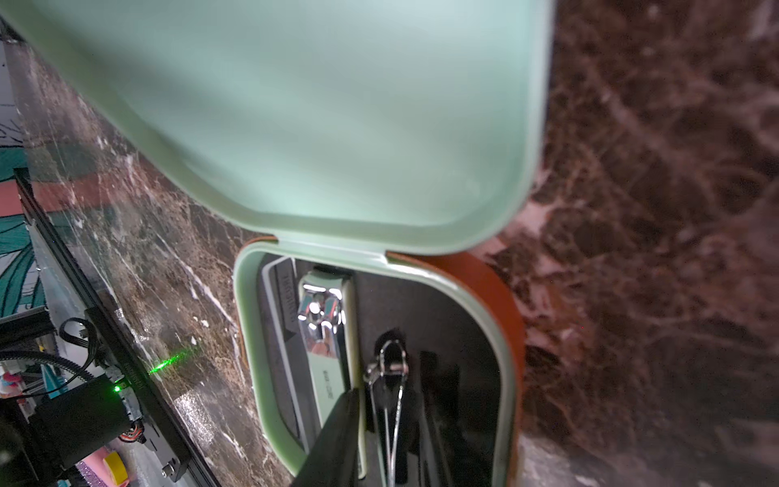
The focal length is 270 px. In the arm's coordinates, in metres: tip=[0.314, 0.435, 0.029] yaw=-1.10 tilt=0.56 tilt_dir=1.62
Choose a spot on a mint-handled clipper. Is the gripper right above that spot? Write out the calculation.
Mint-handled clipper: pixel (325, 350)
Going straight down, the gripper lands at: (387, 405)
Error right in the picture ≈ -0.018 m
Error up in the picture ≈ 0.020 m
Picture right, in the arm's axes = (cos(yaw), sin(yaw)) = (cos(-1.10), sin(-1.10)) = (0.454, -0.891)
Picture up, in the arm's axes = (-sin(yaw), cos(yaw)) = (0.891, 0.454)
Move = error right × picture right + error up × picture up = -0.018 × (0.454, -0.891) + 0.020 × (0.891, 0.454) = (0.010, 0.025) m
Target = tip + move = (0.314, 0.435) + (0.010, 0.025) = (0.324, 0.460) m
Distance to move = √(0.010² + 0.025²) = 0.027 m
Lined up (within 0.02 m)? 0.027 ≥ 0.02, so no
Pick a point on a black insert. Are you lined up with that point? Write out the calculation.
Black insert: pixel (420, 303)
Going straight down, the gripper lands at: (387, 405)
Error right in the picture ≈ 0.011 m
Error up in the picture ≈ 0.039 m
Picture right, in the arm's axes = (cos(yaw), sin(yaw)) = (cos(-1.10), sin(-1.10)) = (0.454, -0.891)
Picture up, in the arm's axes = (-sin(yaw), cos(yaw)) = (0.891, 0.454)
Move = error right × picture right + error up × picture up = 0.011 × (0.454, -0.891) + 0.039 × (0.891, 0.454) = (0.040, 0.008) m
Target = tip + move = (0.314, 0.435) + (0.040, 0.008) = (0.354, 0.443) m
Distance to move = √(0.040² + 0.008²) = 0.041 m
Lined up (within 0.02 m)? 0.041 ≥ 0.02, so no
